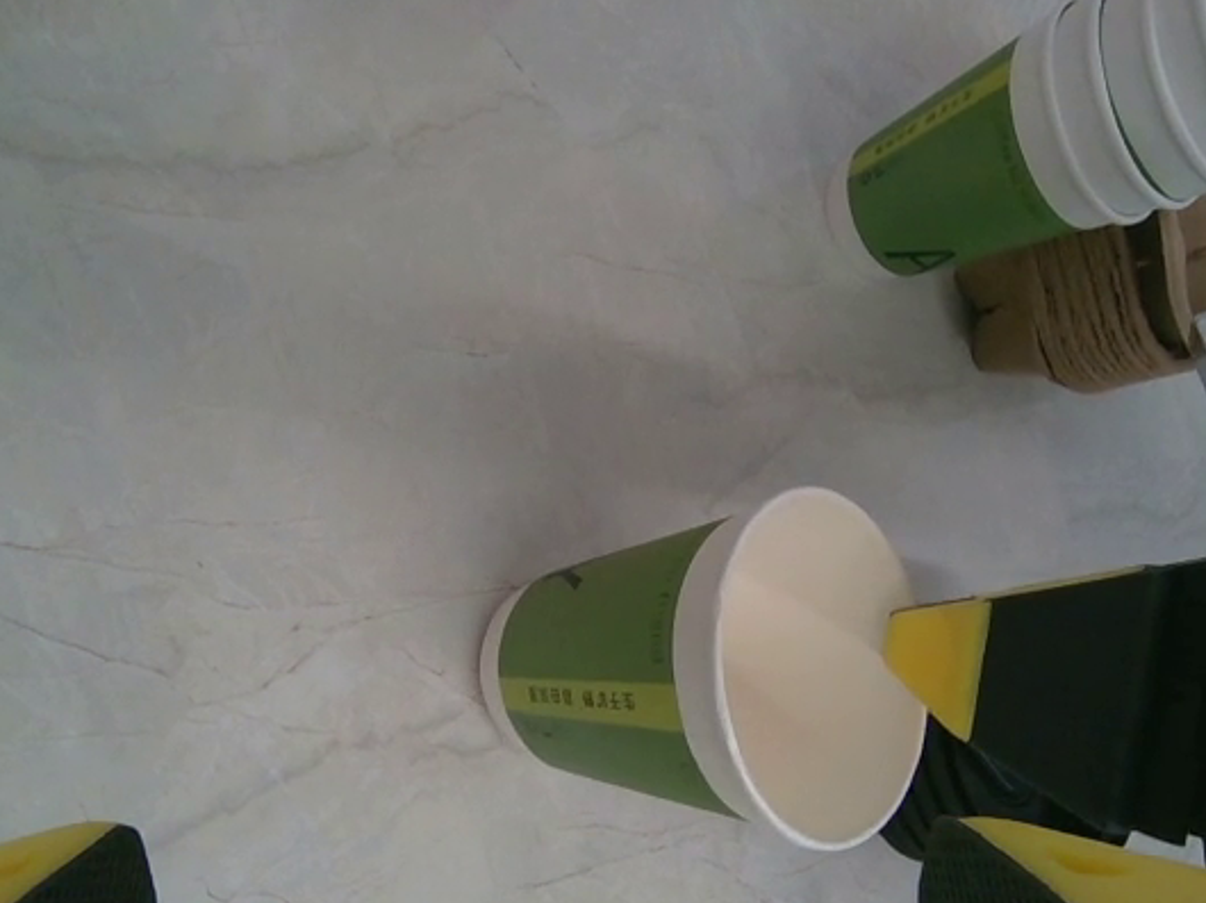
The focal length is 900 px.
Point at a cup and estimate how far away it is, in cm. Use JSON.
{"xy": [701, 665], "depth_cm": 19.9}
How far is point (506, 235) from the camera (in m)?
0.32
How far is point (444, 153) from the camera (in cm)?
30.6
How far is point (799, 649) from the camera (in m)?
0.24
